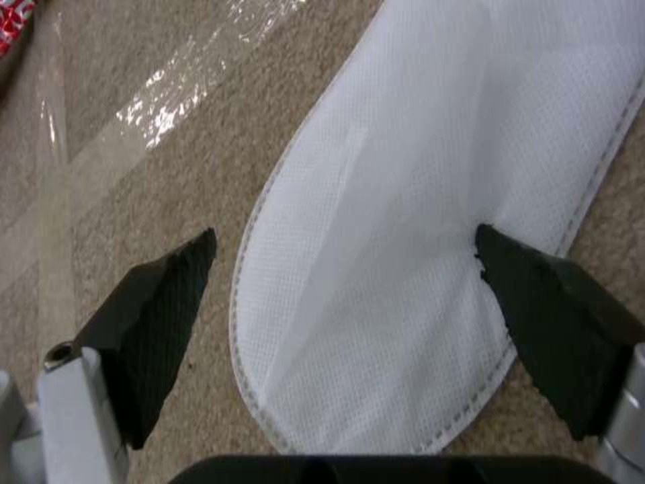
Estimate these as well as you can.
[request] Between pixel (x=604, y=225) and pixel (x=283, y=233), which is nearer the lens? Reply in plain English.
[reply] Pixel (x=604, y=225) is nearer.
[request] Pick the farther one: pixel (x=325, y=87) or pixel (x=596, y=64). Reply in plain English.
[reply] Pixel (x=325, y=87), by depth.
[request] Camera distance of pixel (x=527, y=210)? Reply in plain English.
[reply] 4.4 inches.
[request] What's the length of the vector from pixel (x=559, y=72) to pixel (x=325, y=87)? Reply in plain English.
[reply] ~3.6 inches
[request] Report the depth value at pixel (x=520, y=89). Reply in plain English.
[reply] Maybe 4.5 inches.
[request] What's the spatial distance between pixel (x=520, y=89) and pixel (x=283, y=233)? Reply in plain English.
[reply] The distance is about 4.0 inches.
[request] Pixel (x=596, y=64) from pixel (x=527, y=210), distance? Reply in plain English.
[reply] They're about 1.6 inches apart.
